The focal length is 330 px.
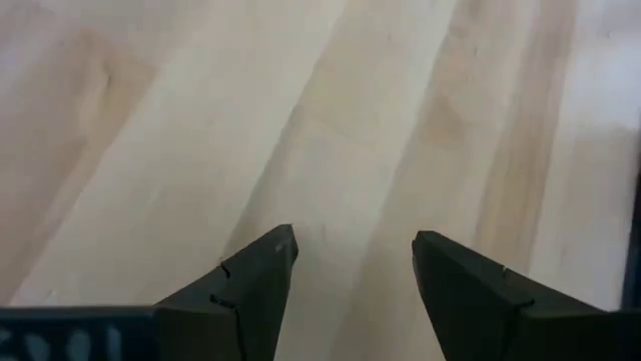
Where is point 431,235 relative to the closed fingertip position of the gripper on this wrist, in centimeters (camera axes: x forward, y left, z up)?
(-1.2, -2.2, 0.4)

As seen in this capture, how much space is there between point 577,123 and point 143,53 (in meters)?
0.205

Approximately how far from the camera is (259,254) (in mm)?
82

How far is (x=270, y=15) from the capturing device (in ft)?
0.398

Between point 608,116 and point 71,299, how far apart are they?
258 mm

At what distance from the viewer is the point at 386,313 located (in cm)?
11.9

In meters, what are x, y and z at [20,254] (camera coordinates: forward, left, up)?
(0.091, 0.086, -0.020)

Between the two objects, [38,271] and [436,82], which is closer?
[38,271]

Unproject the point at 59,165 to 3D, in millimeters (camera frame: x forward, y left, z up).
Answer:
(93, 76, 5)

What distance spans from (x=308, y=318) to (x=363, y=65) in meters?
0.097

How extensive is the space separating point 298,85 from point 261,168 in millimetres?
34

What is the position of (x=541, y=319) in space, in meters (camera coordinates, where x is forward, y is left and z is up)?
(0.052, -0.035, -0.022)

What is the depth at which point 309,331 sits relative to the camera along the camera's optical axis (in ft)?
0.361

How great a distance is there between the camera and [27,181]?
92mm

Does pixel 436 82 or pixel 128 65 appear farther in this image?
pixel 436 82

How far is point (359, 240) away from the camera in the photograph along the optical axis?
0.392ft

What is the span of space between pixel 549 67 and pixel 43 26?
0.215m

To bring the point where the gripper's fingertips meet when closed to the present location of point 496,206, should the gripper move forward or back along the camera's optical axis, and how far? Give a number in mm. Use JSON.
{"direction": "forward", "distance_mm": 36}

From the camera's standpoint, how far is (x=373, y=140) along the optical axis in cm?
12.7

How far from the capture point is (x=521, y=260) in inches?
5.78

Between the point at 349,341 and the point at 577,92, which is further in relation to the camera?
the point at 577,92

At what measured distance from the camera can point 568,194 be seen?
0.163 m

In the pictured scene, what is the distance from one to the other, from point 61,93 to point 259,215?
6.9 cm

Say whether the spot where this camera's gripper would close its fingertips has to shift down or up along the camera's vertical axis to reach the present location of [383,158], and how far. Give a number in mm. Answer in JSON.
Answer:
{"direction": "up", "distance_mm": 29}

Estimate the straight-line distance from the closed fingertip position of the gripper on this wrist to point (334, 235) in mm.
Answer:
9
